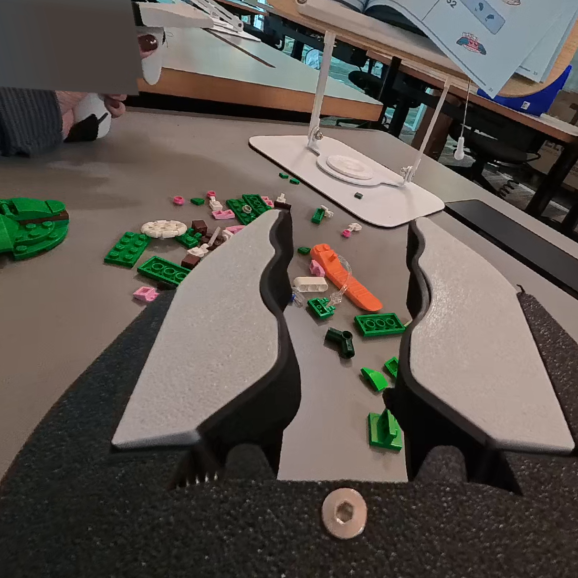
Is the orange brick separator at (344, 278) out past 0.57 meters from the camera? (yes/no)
no
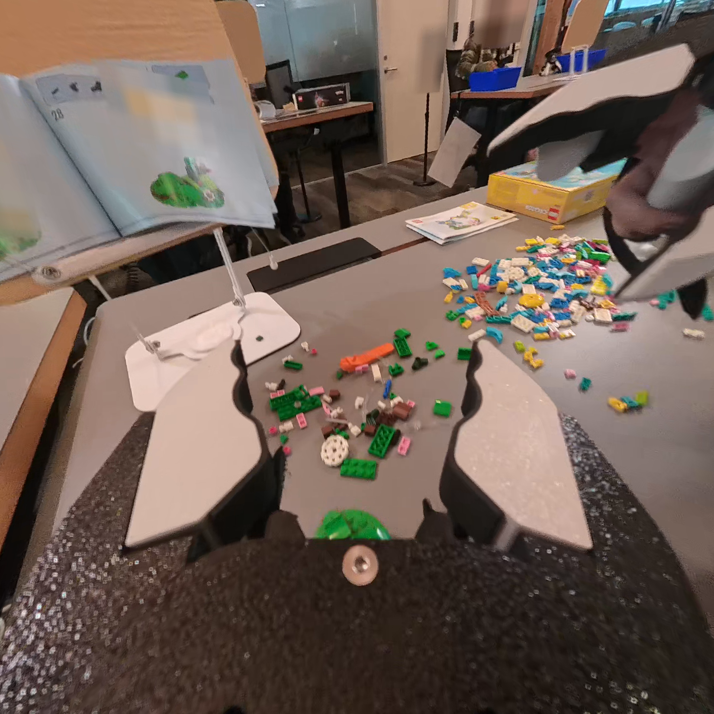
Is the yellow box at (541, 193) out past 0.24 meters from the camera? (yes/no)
yes
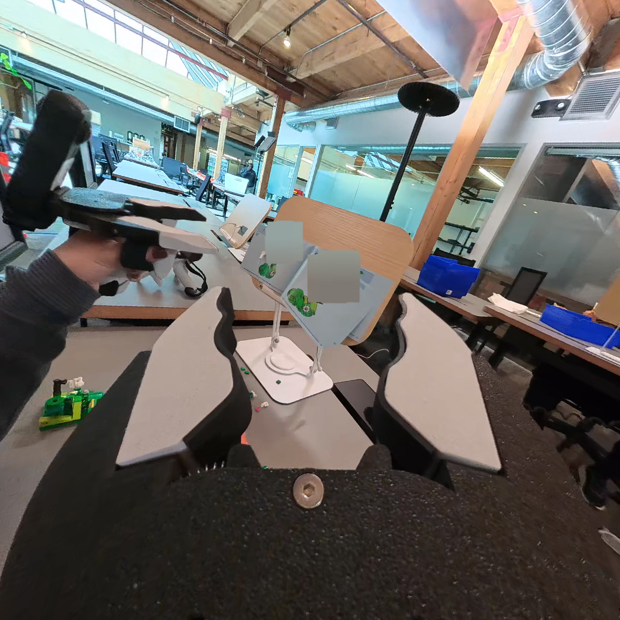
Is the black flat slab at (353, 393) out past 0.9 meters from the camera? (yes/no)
no
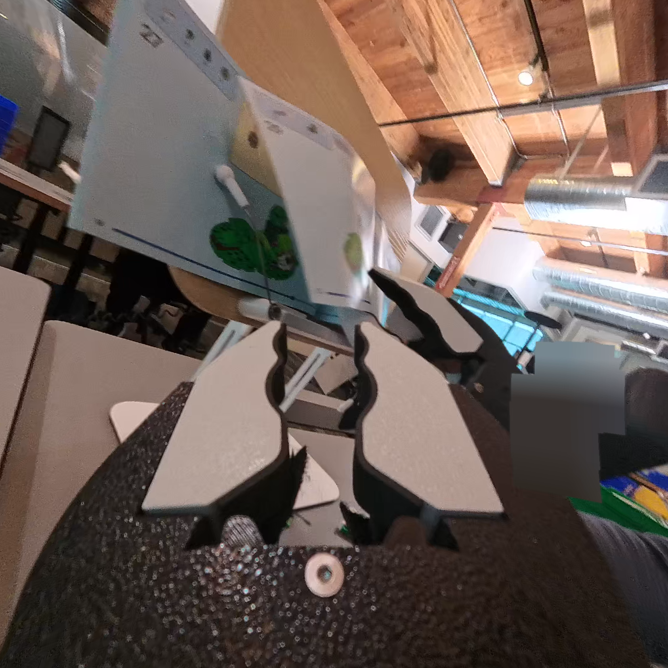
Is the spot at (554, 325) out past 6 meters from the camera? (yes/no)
no
